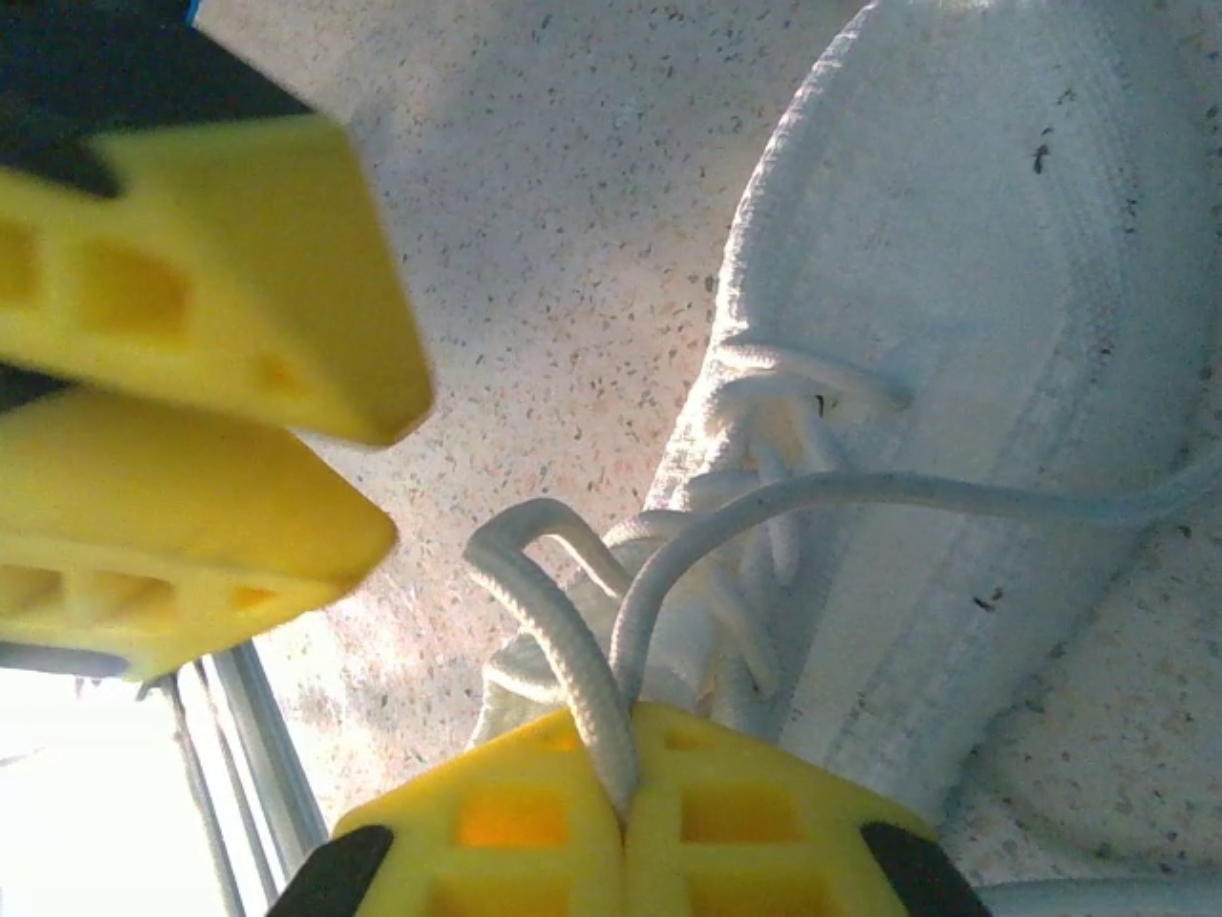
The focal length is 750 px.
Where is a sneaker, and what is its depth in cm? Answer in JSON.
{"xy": [965, 295], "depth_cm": 13.5}
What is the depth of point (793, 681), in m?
0.132
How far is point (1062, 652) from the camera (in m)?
0.144
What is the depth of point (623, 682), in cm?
9.1
